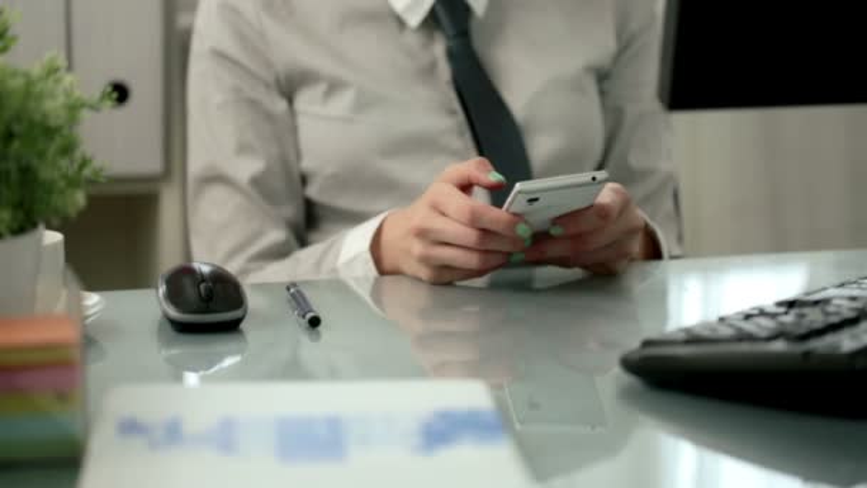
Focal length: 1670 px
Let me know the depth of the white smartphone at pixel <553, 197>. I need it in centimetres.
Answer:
136.7
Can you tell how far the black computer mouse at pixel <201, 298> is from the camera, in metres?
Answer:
1.256
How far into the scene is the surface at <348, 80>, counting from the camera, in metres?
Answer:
1.813
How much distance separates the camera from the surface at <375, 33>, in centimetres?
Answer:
184.2
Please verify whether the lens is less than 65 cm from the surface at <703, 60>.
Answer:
No.
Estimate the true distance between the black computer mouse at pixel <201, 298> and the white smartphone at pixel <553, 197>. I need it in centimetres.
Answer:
30.5
